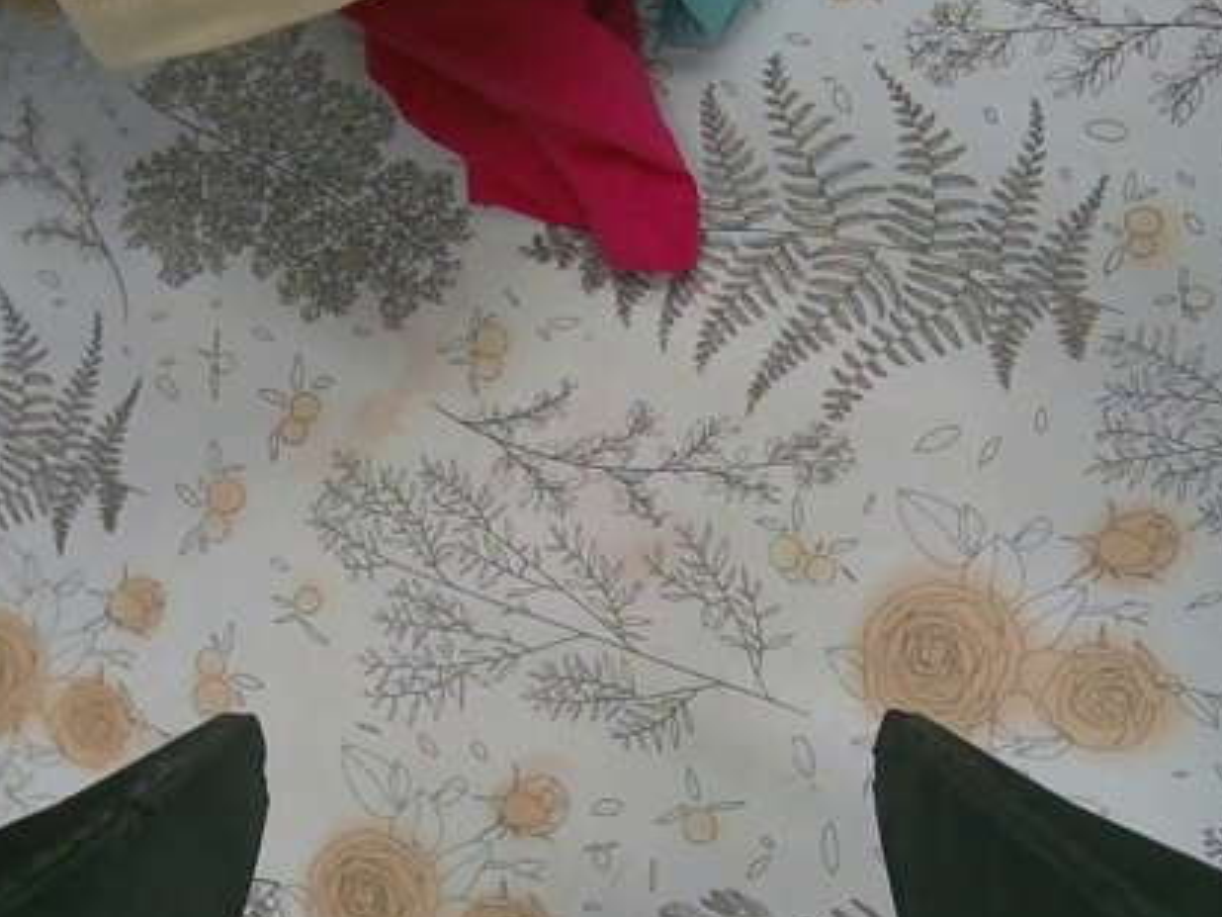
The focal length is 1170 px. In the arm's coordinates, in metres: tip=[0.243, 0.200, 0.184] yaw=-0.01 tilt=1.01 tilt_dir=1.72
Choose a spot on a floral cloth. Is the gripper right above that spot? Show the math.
Floral cloth: pixel (965, 313)
Going straight down, the gripper lands at: (736, 736)
Offset right in the picture ≈ 0.063 m
Offset up in the picture ≈ 0.112 m
Picture right, in the arm's axes = (cos(yaw), sin(yaw)) = (cos(-0.01), sin(-0.01)) = (1.000, -0.010)
Picture up, in the arm's axes = (-sin(yaw), cos(yaw)) = (0.010, 1.000)
Move = offset right × picture right + offset up × picture up = 0.063 × (1.000, -0.010) + 0.112 × (0.010, 1.000) = (0.064, 0.111) m
Goal = tip + move = (0.243, 0.200) + (0.064, 0.111) = (0.307, 0.311) m
Length of the move = √(0.064² + 0.111²) = 0.128 m
Lined up (within 0.02 m)? 0.128 ≥ 0.02, so no
